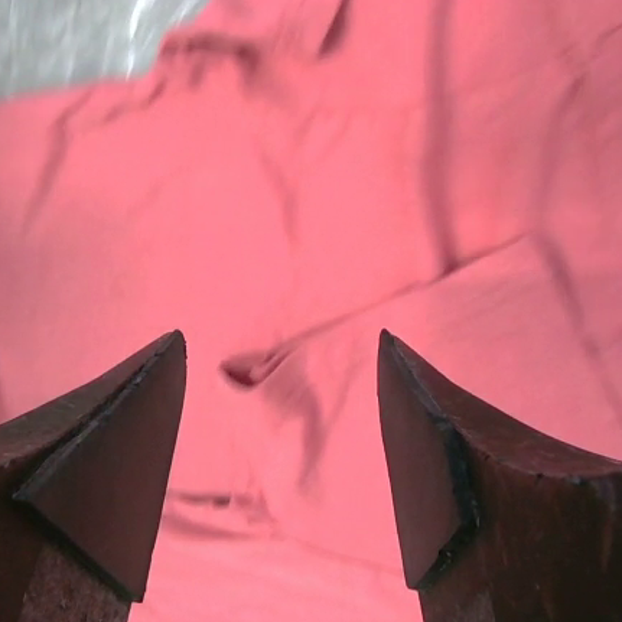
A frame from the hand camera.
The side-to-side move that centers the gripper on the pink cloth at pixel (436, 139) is 6.4cm to the right.
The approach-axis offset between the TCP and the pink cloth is 12.2cm.
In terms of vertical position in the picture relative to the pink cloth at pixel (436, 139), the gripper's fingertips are further down.
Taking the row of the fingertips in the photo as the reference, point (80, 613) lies below it.
